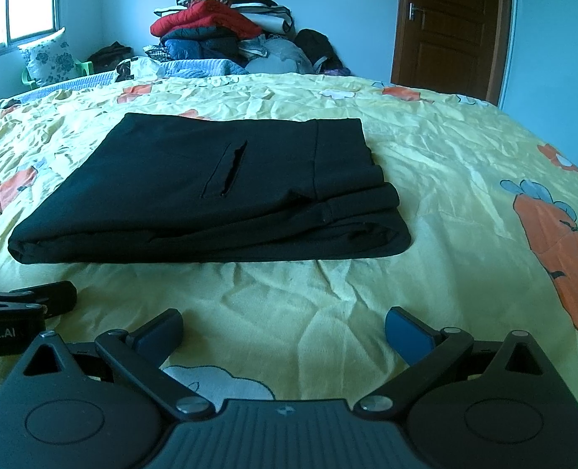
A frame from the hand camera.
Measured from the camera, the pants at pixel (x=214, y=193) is 0.202 m away.
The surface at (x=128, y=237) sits 0.167 m from the camera.
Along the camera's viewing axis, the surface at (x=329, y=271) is 0.174 m out.
